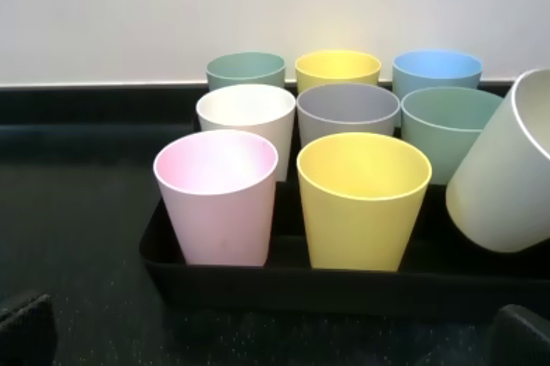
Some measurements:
Compared to 10 cm, is the yellow cup located at column 365, row 172 wider? (yes/no) No.
Report the depth value at the yellow cup located at column 365, row 172. (Unit: centimeters) Leave out the unit. 29.3
Could you tell me how far apart the yellow cup located at column 365, row 172 and the green cup located at column 252, row 61 really are? (Unit: centimeters) Leave out the unit. 19.6
